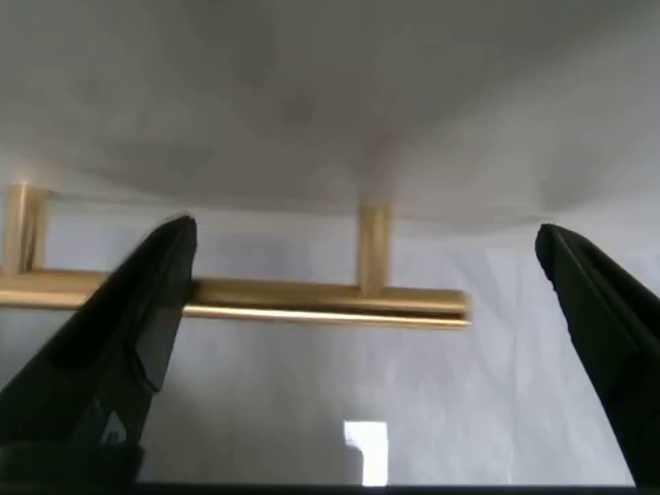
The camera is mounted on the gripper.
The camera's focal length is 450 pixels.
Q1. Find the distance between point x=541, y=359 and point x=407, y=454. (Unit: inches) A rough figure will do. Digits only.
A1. 8

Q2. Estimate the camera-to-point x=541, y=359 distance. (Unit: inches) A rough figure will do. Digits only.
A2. 22

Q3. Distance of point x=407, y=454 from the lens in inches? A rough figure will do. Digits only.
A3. 21

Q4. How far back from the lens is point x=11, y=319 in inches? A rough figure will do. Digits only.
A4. 21

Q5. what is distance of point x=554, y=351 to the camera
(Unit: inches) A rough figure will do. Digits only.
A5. 22

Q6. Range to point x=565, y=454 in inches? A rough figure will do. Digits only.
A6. 21

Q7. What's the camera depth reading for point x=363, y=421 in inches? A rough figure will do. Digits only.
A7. 21

